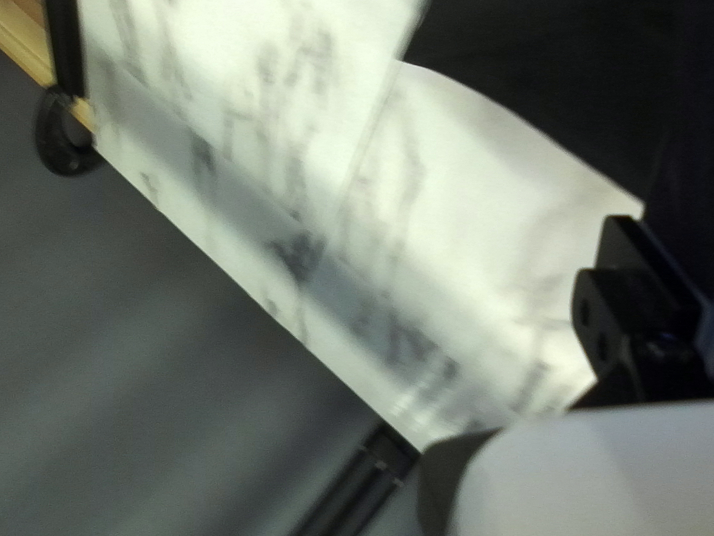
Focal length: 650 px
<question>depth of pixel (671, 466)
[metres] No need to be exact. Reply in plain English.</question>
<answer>Pixel (671, 466) has a depth from the camera of 0.07 metres.</answer>
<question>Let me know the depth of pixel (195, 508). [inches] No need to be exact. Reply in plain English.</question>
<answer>From the viewpoint of this photo, pixel (195, 508) is 23 inches away.</answer>
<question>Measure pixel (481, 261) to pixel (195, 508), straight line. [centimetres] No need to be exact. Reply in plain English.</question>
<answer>distance from pixel (481, 261) to pixel (195, 508) is roughly 35 centimetres</answer>
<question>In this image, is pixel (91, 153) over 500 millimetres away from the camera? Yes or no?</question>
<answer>yes</answer>
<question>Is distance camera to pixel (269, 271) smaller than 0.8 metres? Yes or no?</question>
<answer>yes</answer>
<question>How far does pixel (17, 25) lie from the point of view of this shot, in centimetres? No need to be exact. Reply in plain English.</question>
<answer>Pixel (17, 25) has a depth from the camera of 64 centimetres.</answer>
